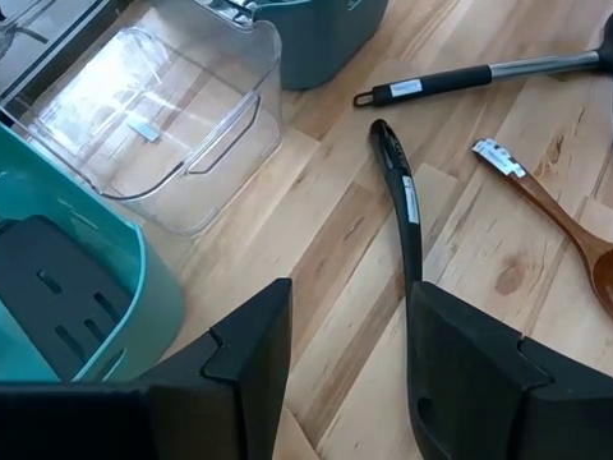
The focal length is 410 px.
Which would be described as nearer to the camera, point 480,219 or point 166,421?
point 166,421

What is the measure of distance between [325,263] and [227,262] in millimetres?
82

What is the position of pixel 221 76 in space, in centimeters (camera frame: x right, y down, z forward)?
(-8.5, -15.4, 41.7)

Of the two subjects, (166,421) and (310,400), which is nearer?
(166,421)

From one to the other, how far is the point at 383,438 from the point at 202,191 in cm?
25.2

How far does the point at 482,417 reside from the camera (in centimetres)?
7.0

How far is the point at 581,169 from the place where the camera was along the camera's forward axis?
0.359 m

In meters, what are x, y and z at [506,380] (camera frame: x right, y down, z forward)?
(0.030, 0.023, 0.062)

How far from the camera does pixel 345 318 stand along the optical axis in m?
0.329

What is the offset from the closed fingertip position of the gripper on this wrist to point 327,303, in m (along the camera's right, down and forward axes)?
(0.004, 0.039, 0.225)

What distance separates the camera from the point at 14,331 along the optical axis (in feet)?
1.102

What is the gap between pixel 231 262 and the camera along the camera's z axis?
351 millimetres

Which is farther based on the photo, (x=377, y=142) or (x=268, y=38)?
(x=377, y=142)

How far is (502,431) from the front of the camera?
0.210 ft

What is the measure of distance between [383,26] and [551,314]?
0.319 metres

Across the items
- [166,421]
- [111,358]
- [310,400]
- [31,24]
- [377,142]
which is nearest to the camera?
[166,421]

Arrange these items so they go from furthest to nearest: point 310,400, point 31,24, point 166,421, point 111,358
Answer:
point 31,24, point 310,400, point 111,358, point 166,421

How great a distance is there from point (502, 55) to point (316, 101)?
0.192m

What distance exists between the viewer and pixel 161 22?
0.448 metres

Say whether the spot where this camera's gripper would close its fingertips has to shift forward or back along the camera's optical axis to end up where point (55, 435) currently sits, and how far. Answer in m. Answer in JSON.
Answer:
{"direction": "back", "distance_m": 0.073}

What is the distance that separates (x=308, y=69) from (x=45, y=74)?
0.888ft

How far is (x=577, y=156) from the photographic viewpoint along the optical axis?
36.3 cm

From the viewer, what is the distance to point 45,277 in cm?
32.0

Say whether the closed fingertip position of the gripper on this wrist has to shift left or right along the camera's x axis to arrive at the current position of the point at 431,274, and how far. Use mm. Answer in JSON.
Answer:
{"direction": "right", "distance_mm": 89}

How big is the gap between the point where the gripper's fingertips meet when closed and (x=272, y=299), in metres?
0.026

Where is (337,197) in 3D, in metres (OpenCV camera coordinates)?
(0.028, -0.029, 0.365)

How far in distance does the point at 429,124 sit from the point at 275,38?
166mm
